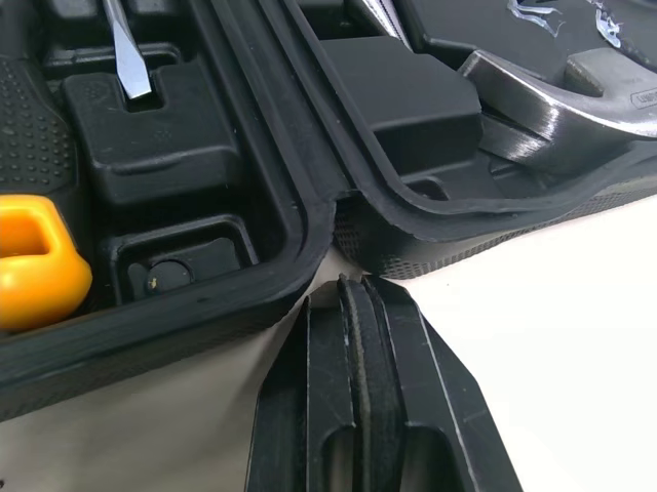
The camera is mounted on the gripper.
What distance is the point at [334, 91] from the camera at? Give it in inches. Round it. roughly 4in
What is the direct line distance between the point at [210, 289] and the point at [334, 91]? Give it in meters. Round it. roughly 0.05m
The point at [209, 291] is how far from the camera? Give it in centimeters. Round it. roughly 6cm
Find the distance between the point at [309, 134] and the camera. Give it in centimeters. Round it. roughly 9cm
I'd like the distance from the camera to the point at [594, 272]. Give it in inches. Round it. roughly 5in
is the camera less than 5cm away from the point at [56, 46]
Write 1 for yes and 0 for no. 0
